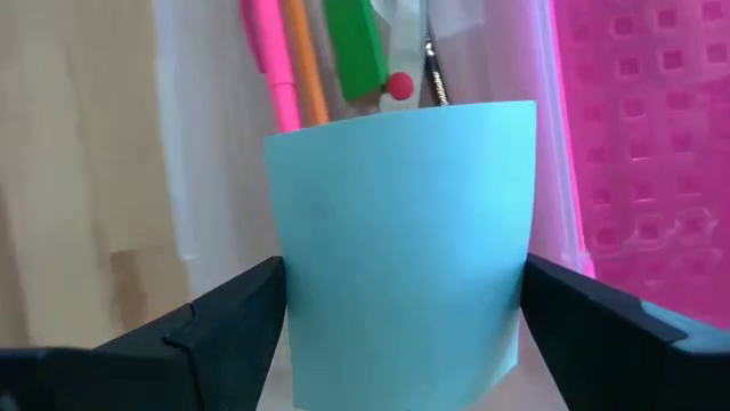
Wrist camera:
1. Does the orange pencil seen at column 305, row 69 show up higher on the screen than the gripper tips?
Yes.
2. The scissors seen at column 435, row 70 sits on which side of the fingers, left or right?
Right.
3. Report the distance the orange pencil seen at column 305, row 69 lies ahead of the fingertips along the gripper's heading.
6.3 centimeters.
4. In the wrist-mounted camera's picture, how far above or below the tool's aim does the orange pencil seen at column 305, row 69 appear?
5.6 centimeters up.
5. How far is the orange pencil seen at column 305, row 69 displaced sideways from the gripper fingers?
3.8 centimeters to the left.
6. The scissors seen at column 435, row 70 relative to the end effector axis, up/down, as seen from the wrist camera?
5.5 centimeters up.
